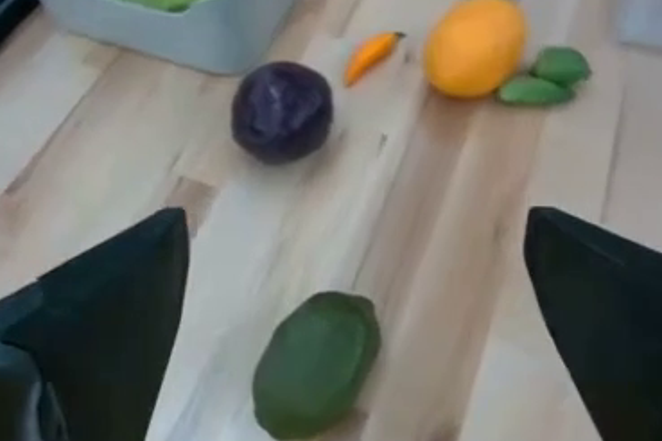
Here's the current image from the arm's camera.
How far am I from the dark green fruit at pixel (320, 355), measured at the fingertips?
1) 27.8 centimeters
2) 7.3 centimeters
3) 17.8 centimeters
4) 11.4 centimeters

3)

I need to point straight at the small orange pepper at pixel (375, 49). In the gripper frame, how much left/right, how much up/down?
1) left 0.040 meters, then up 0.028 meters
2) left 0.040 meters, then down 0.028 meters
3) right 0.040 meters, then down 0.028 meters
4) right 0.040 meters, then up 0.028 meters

3)

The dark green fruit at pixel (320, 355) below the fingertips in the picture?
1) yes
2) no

1)

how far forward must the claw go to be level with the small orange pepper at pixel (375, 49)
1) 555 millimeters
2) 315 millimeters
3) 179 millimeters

2)

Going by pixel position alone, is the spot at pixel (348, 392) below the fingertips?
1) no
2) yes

2)

